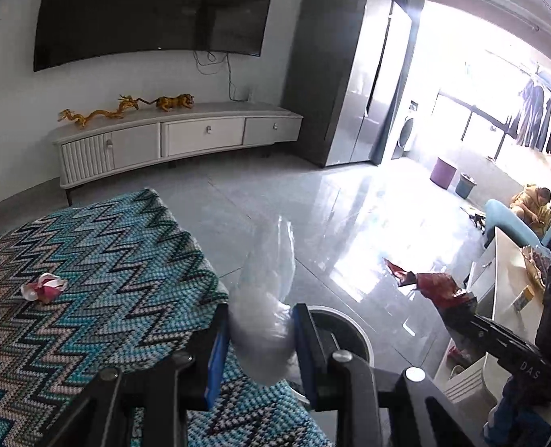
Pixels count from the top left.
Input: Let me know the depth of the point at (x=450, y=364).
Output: 62.5 centimeters
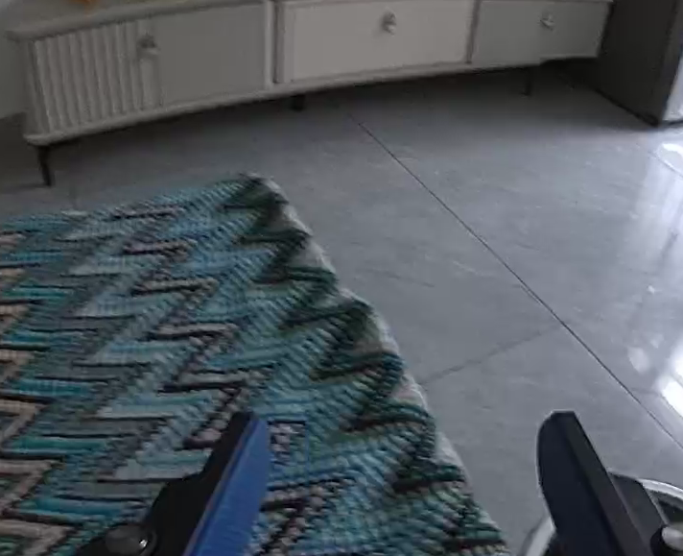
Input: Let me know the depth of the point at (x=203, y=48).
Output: 130.2 centimeters
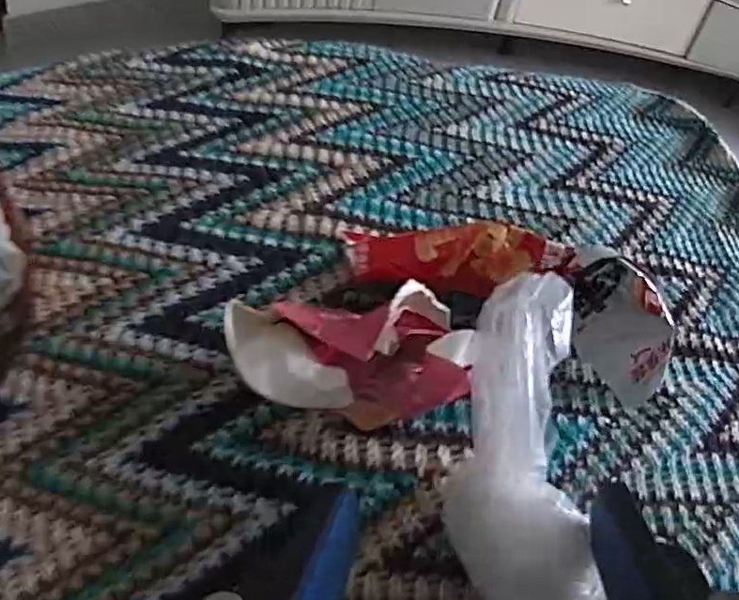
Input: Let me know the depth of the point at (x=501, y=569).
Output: 11.3 centimeters
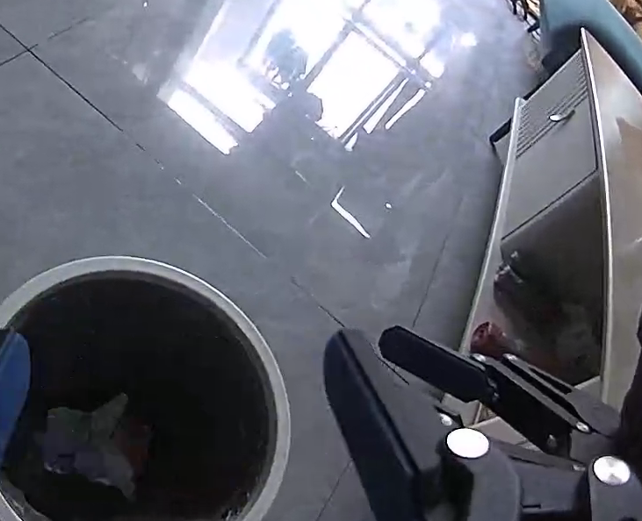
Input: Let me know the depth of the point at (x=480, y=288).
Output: 88.5 centimeters
